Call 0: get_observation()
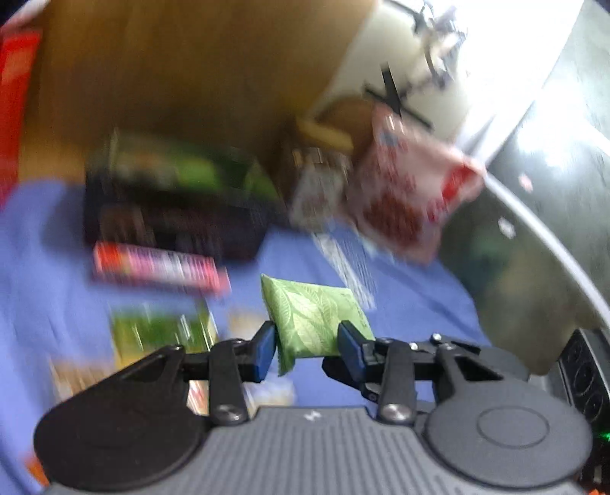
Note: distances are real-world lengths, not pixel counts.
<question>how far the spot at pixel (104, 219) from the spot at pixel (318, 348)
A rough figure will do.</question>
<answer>22 centimetres</answer>
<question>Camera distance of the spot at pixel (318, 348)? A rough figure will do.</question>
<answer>14 centimetres</answer>
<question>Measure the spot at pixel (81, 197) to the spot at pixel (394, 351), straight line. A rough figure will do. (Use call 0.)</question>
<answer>35 centimetres</answer>
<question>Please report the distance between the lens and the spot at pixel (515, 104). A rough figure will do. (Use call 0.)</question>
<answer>46 centimetres</answer>
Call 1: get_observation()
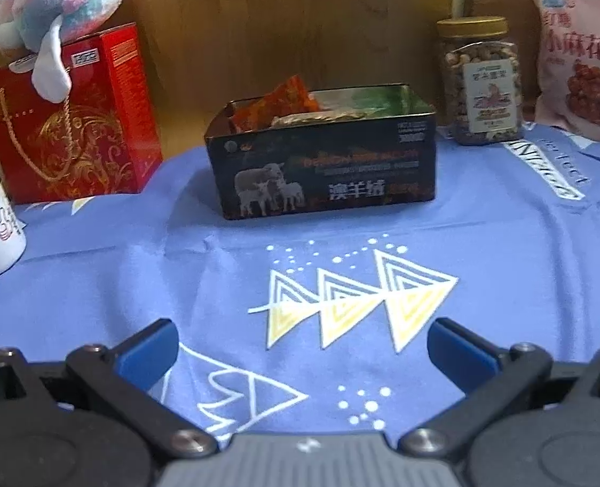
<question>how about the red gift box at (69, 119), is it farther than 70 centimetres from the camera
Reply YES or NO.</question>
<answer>NO</answer>
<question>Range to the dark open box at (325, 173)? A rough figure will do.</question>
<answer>33 centimetres</answer>
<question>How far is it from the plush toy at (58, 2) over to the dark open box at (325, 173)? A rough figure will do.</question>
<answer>32 centimetres</answer>
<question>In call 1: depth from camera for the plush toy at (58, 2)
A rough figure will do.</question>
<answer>28 centimetres</answer>
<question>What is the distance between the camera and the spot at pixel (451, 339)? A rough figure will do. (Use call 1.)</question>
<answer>12 centimetres</answer>
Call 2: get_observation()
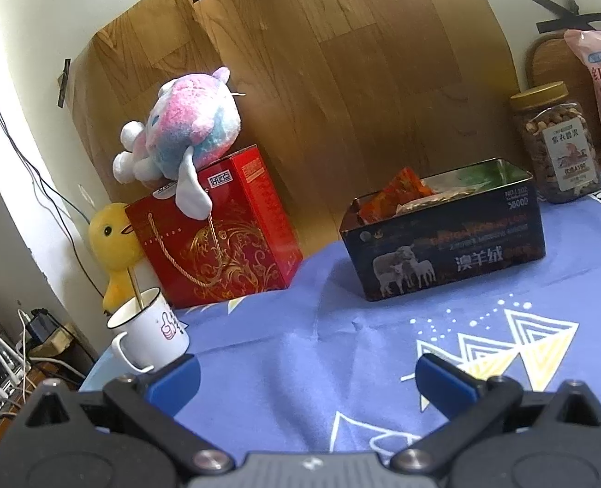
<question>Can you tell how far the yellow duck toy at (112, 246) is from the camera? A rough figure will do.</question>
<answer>49 centimetres</answer>
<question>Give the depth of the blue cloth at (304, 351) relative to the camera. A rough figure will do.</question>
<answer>31 centimetres</answer>
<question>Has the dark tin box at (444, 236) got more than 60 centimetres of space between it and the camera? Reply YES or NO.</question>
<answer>NO</answer>
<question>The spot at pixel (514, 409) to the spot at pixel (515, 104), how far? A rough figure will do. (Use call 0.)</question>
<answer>71 centimetres</answer>
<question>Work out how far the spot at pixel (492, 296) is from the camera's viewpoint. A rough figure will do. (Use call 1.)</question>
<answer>24 centimetres</answer>
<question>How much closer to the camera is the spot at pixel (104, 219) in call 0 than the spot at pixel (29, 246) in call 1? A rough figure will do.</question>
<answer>15 centimetres</answer>
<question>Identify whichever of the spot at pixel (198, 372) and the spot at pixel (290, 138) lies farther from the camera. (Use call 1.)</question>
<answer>the spot at pixel (290, 138)</answer>
